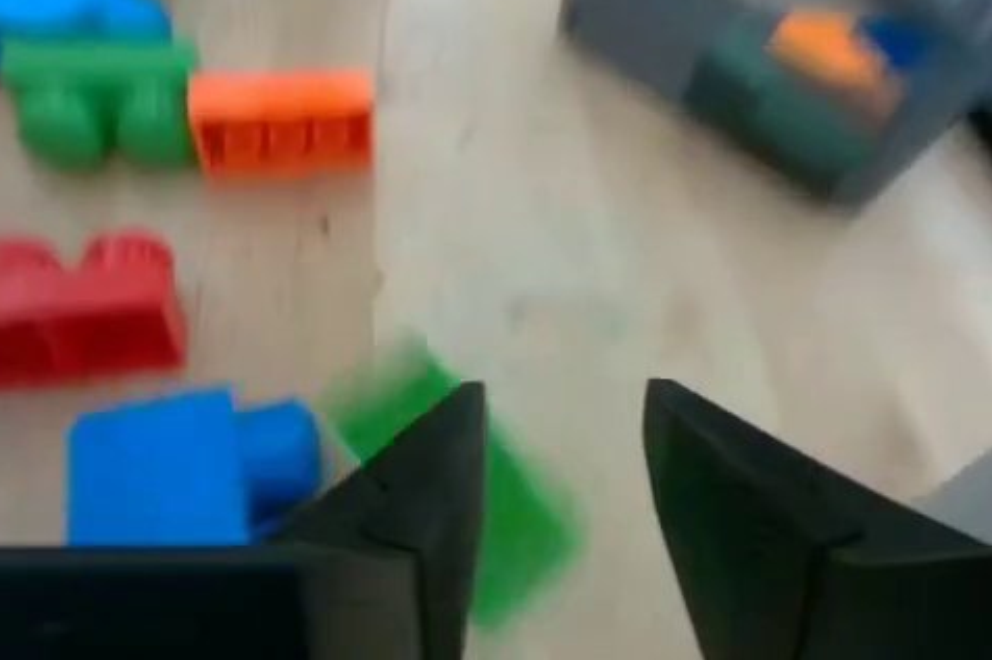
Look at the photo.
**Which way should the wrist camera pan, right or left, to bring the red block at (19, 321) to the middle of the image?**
left

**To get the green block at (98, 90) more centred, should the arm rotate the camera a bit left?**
yes

